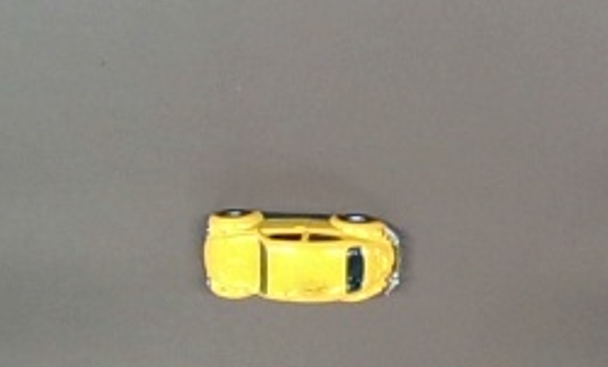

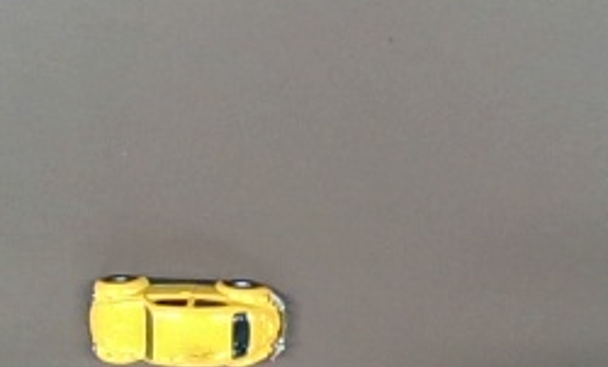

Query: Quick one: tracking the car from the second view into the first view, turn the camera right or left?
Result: right
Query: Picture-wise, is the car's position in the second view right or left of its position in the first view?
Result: left
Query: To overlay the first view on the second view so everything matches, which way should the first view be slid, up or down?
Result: down
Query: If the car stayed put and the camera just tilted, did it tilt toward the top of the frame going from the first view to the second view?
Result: yes
